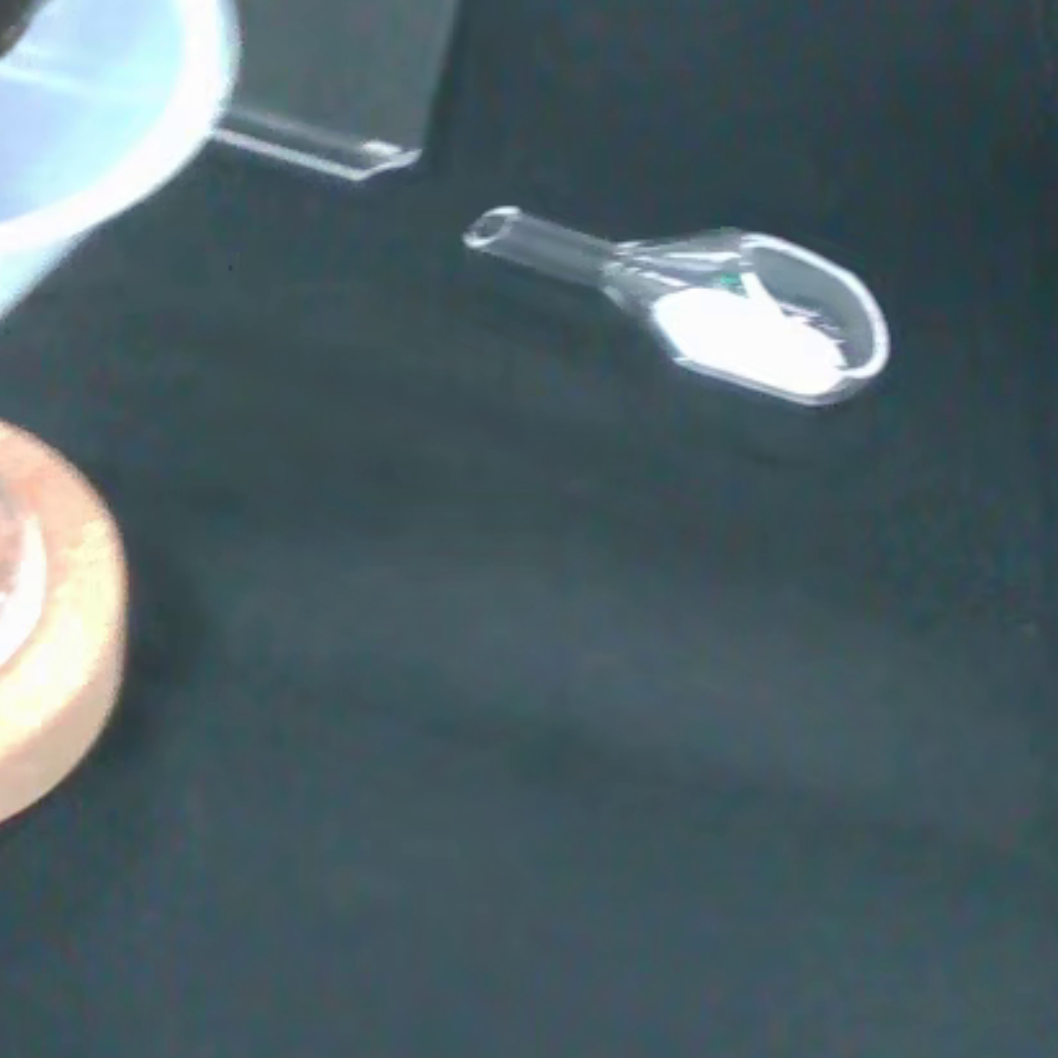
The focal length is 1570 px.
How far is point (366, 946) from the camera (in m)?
0.30
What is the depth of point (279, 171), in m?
0.39
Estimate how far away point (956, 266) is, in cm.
43.5
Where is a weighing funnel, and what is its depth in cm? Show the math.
Location: (742, 310)
Edge pixels: (474, 221), (888, 354)
Apparent size = √((888 - 474)² + (354 - 221)²) = 435 px
Physical size ≈ 11.1 cm
Depth = focal length · physical size / apparent size = 1570 · 11.1 / 435 = 40.1 cm
